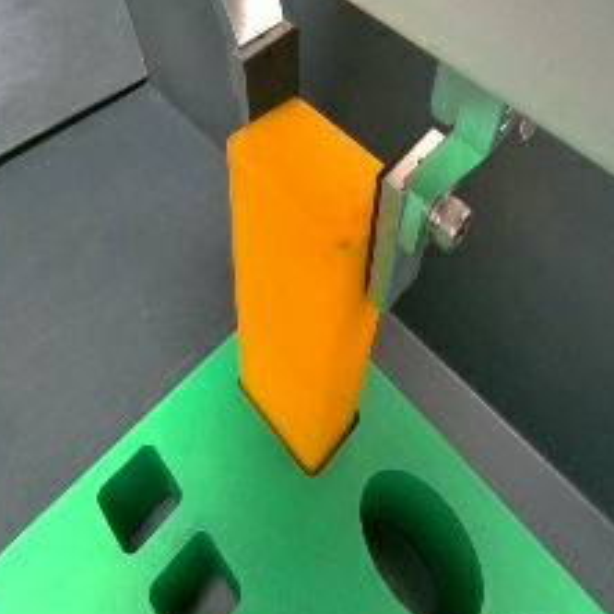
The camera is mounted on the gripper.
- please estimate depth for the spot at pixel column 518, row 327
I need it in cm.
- around 24.3 cm
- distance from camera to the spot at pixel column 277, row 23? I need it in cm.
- around 14.3 cm
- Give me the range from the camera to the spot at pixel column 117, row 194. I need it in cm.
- around 33.4 cm
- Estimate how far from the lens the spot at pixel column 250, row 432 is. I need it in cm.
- around 19.6 cm
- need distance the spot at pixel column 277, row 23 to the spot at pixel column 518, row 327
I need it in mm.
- around 183 mm
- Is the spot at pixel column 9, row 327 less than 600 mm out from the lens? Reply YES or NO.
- YES
